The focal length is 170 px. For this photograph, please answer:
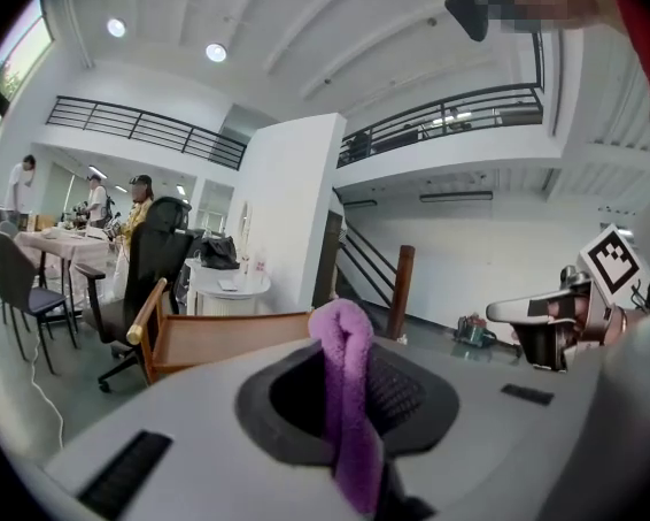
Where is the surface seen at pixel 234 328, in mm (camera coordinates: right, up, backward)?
(-336, -251, -594)

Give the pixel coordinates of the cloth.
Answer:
[348,397]

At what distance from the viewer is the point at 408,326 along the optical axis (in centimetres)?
257.5

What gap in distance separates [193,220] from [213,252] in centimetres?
345.0

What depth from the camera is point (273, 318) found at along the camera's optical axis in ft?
2.475

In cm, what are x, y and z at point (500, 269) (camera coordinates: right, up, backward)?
(270.5, -17.3, -192.9)

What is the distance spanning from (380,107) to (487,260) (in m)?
4.437

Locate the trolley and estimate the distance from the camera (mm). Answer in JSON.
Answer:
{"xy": [238, 336], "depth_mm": 547}

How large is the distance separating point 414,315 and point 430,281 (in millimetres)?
721

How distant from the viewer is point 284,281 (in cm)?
118.3

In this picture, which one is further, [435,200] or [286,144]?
[435,200]

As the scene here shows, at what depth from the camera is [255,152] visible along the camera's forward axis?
2.928 m

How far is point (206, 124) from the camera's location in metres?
3.303

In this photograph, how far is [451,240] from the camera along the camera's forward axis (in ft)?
8.418

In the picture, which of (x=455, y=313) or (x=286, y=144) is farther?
(x=455, y=313)

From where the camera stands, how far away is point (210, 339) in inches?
19.01

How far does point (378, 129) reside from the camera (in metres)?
2.812

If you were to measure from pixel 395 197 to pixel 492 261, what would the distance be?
233.6 centimetres

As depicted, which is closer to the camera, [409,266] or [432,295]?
[409,266]
